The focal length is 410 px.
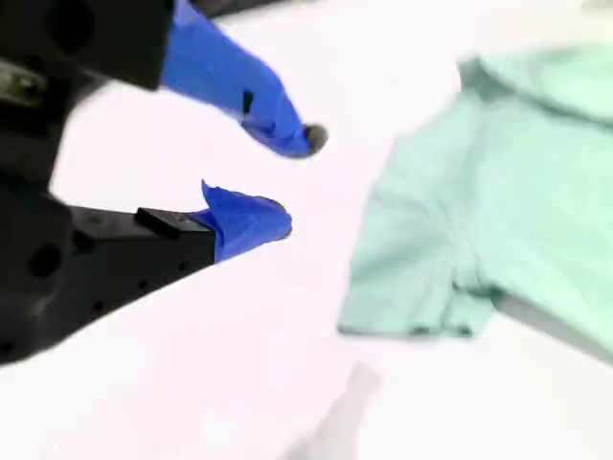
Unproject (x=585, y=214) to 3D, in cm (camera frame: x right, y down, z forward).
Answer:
(10.9, -0.4, 17.9)

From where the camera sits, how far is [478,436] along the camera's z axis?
145mm

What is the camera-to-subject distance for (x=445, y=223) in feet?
0.693

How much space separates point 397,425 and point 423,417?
0.45 inches

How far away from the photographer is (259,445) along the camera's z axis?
186 millimetres

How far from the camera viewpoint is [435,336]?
0.177 metres

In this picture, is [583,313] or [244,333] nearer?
[583,313]

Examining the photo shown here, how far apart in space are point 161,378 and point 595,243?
0.239 m

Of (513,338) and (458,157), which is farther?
(458,157)

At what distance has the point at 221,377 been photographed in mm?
224

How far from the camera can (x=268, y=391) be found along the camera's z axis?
0.202 metres

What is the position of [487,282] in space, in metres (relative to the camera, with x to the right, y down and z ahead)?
(0.068, 0.028, 0.178)

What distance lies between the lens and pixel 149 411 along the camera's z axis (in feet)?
0.773

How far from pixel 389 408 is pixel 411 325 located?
0.037 meters

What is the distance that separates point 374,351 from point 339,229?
0.302ft

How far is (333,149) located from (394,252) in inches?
5.70

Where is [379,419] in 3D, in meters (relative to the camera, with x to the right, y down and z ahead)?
(0.021, 0.086, 0.166)

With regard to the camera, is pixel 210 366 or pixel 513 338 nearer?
pixel 513 338

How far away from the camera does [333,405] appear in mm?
180

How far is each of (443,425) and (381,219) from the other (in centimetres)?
11.9

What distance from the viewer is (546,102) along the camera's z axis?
23.2 centimetres
